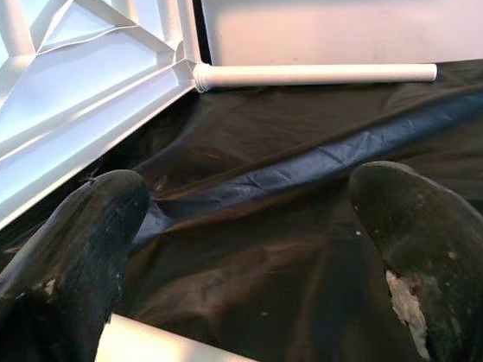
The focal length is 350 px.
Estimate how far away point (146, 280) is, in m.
0.225
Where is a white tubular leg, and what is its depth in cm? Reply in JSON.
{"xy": [209, 77], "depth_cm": 62.6}
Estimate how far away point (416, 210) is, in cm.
7.4
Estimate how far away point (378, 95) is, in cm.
49.7
